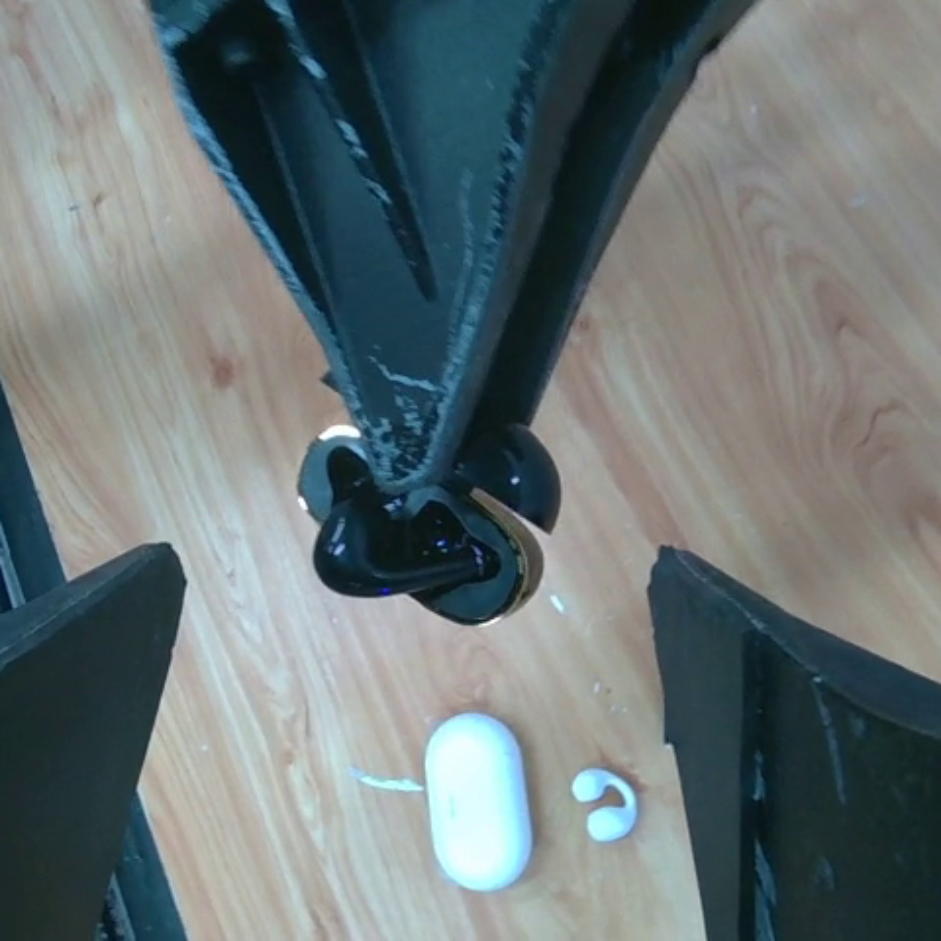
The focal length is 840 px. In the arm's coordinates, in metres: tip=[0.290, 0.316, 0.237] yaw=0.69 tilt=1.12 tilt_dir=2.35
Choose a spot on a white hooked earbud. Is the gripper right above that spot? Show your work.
White hooked earbud: pixel (610, 822)
Spot straight below the gripper: (414, 571)
Offset right in the image ≈ 0.029 m
Offset up in the image ≈ -0.077 m
Image right, in the arm's axes = (cos(yaw), sin(yaw)) = (cos(0.69), sin(0.69)) = (0.771, 0.637)
Image up, in the arm's axes = (-sin(yaw), cos(yaw)) = (-0.637, 0.771)
Move = offset right · image right + offset up · image up = 0.029 · (0.771, 0.637) + (-0.077) · (-0.637, 0.771) = (0.071, -0.041) m
Target = tip + move = (0.290, 0.316) + (0.071, -0.041) = (0.361, 0.275) m
Distance to move = √(0.071² + (-0.041)²) = 0.082 m
Lined up (within 0.02 m)? 0.082 ≥ 0.02, so no
